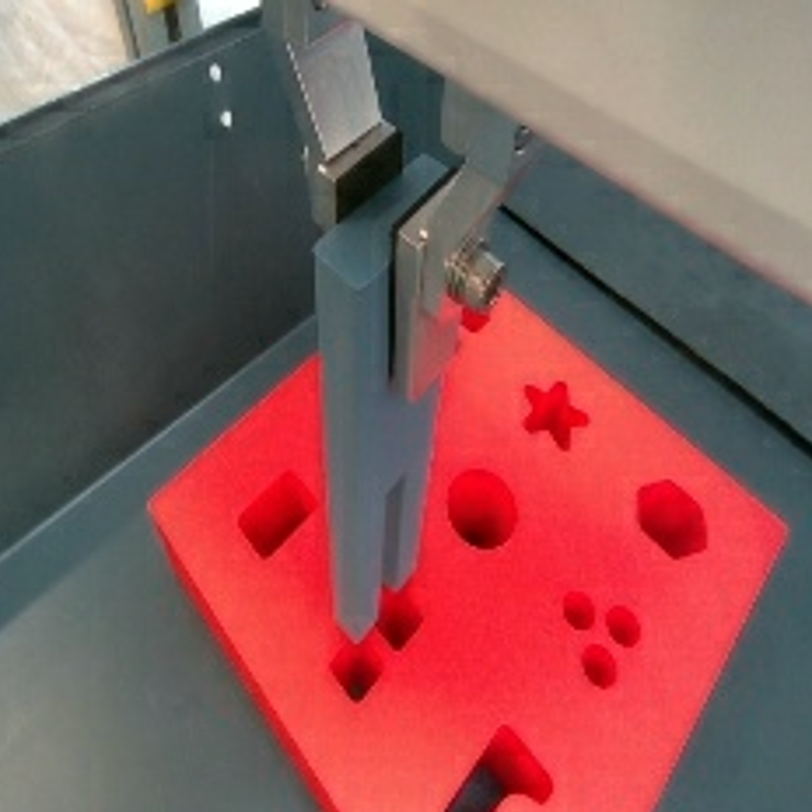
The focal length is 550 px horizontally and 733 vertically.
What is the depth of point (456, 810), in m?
0.251
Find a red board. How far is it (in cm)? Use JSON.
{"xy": [516, 715], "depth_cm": 22.6}
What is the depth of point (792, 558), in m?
0.318
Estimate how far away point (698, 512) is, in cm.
27.5
